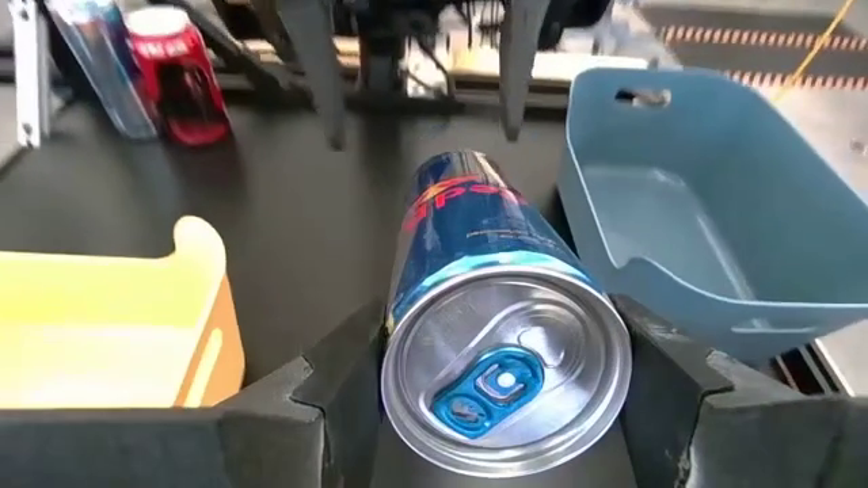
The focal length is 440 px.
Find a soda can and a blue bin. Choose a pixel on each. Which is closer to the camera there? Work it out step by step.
Soda can: at (507, 363), depth ~ 8.4 cm
Blue bin: at (719, 218), depth ~ 44.6 cm
Comparison: 8.4 < 44.6
Closer: soda can
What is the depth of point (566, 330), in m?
0.09
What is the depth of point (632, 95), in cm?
44.8
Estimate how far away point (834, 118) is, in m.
2.26
